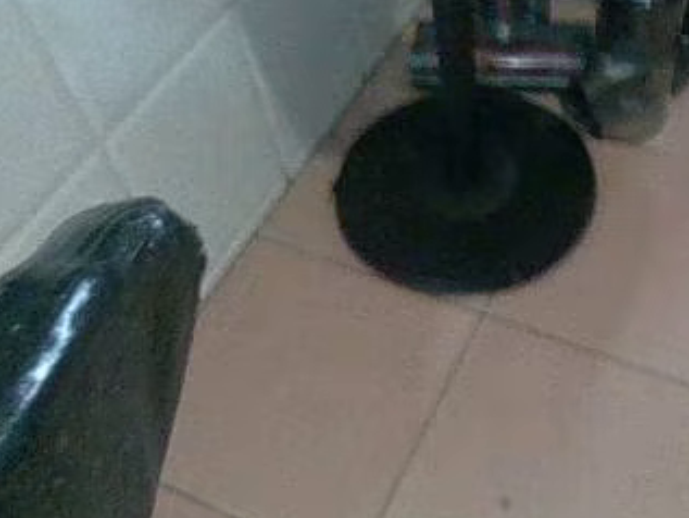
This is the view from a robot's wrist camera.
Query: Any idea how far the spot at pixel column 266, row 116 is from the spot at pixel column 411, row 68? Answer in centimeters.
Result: 20.3 centimetres
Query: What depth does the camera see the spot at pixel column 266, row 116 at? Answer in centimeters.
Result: 92.0 centimetres
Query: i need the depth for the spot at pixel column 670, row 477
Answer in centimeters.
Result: 76.1 centimetres
